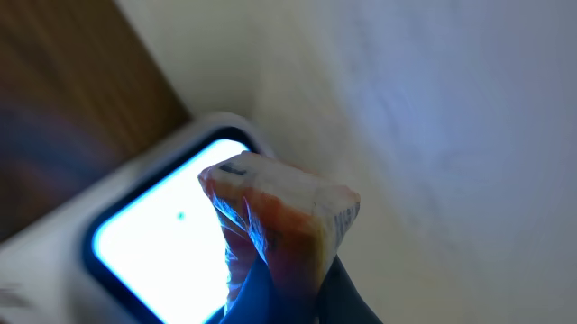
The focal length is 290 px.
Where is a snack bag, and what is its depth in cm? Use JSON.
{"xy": [287, 211], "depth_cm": 7.6}
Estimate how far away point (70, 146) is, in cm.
15.7
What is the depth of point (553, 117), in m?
0.125
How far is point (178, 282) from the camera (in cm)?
12.4
